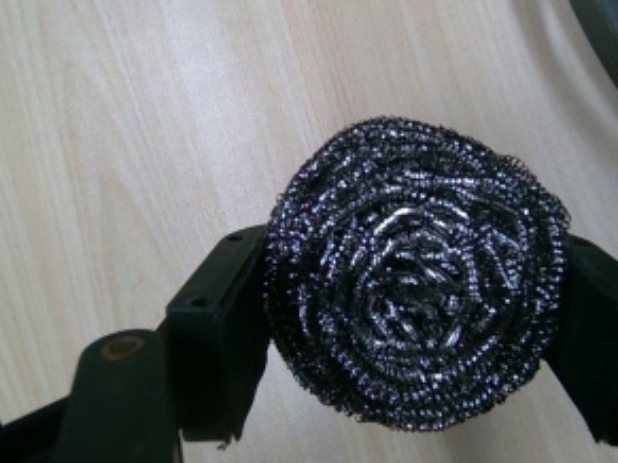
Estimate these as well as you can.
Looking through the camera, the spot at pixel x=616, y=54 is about 127 millimetres away.
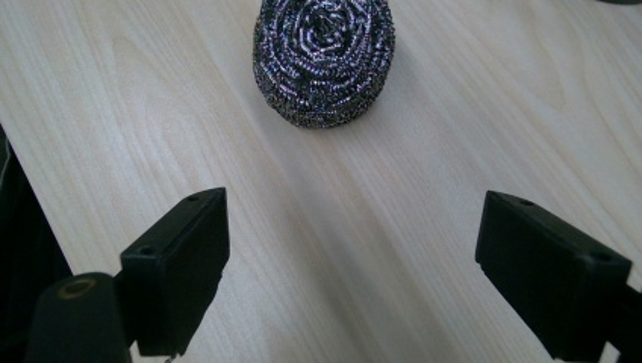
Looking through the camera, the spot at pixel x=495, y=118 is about 155 millimetres away.
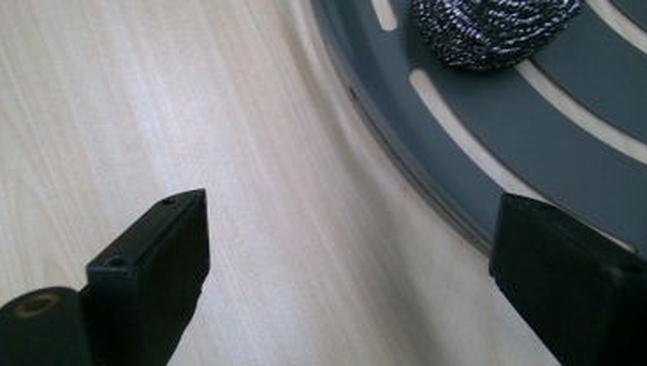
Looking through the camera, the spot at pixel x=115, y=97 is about 184 millimetres away.
